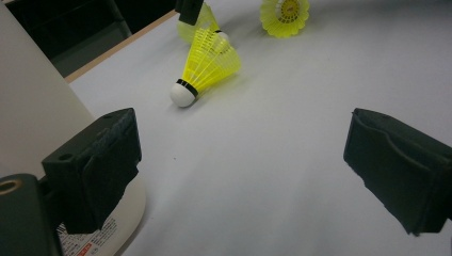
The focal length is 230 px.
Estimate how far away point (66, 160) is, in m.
0.062
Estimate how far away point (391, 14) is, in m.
0.302
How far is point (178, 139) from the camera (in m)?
0.221
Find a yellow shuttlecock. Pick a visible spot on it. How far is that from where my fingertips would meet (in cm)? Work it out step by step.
Where the fingertips would meet: pixel (246, 132), depth ≈ 11.2 cm
Yellow shuttlecock: pixel (285, 15), depth ≈ 33.1 cm
Forward = object depth - fingertip depth = 33.1 - 11.2 = 21.9 cm
Right of the fingertips ≈ 7.5 cm
Down from the fingertips ≈ -16.4 cm
Total distance = sqrt(forward^2 + right^2 + down^2) = sqrt(21.9^2 + 7.5^2 + (-16.4)^2) = 28.4 cm
